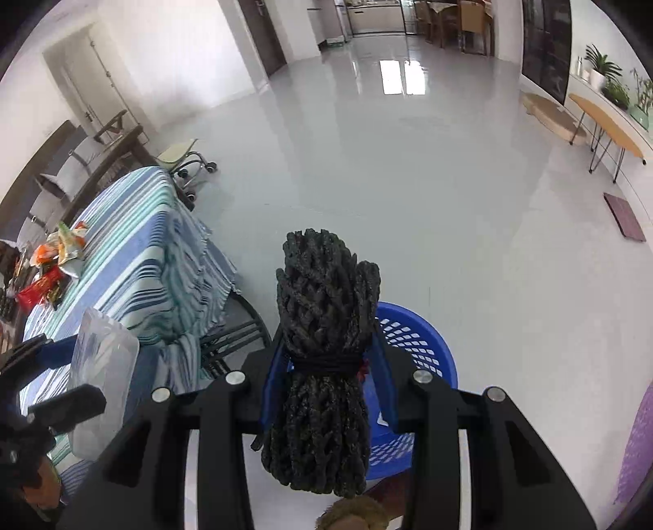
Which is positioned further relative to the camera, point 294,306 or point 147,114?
point 147,114

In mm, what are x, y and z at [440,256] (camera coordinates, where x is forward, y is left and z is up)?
(642, -315, 40)

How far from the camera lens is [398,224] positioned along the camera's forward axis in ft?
2.396

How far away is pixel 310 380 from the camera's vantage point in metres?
0.097

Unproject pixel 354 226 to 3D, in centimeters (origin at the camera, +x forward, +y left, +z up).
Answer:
(76.4, -8.8, 13.7)

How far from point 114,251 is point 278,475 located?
1.006 feet

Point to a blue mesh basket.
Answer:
[420, 338]

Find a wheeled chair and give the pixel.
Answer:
(188, 162)

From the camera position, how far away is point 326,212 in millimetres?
822

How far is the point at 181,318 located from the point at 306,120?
4.397ft

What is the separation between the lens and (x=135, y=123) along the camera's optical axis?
2.038 meters

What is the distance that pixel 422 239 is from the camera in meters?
0.684

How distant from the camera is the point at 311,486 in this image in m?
0.067

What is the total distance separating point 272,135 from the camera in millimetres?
1247

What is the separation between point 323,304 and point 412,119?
4.276 ft

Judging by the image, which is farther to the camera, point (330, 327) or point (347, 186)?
point (347, 186)

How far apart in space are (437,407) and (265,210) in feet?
3.019

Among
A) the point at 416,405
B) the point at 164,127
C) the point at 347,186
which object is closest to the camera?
the point at 416,405

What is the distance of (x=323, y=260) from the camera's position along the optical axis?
0.378ft
